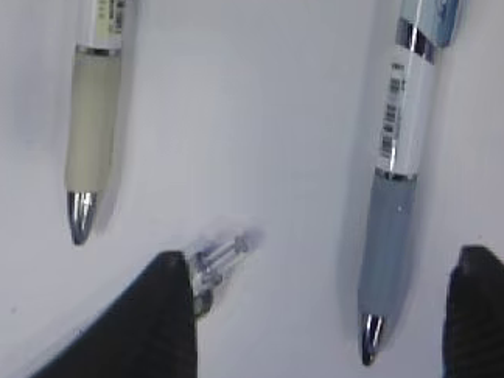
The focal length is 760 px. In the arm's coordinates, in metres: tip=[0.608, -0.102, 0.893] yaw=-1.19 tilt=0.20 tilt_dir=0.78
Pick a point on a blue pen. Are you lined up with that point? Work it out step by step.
Blue pen: pixel (411, 86)
Spot straight below the gripper: (336, 122)
Error right in the picture ≈ 0.020 m
Error up in the picture ≈ 0.012 m
Picture right, in the arm's axes = (cos(yaw), sin(yaw)) = (cos(-1.19), sin(-1.19)) = (0.372, -0.928)
Picture up, in the arm's axes = (-sin(yaw), cos(yaw)) = (0.928, 0.372)
Move = error right × picture right + error up × picture up = 0.020 × (0.372, -0.928) + 0.012 × (0.928, 0.372) = (0.019, -0.014) m
New position = tip + move = (0.608, -0.102) + (0.019, -0.014) = (0.627, -0.116) m
Distance to move = √(0.019² + (-0.014)²) = 0.024 m
Lined up (within 0.02 m)? 0.024 ≥ 0.02, so no
